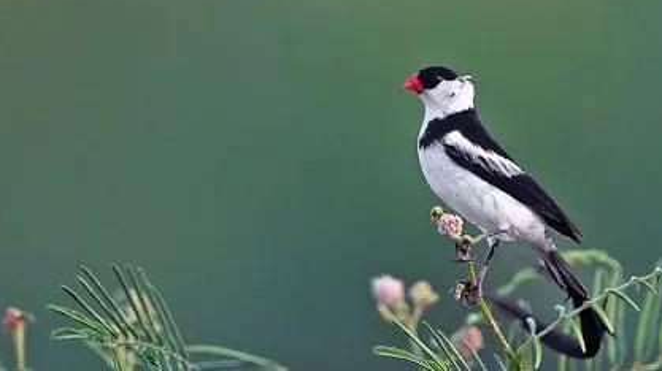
### From the camera, how far is the black and white bird at column 486, row 178?
769 mm

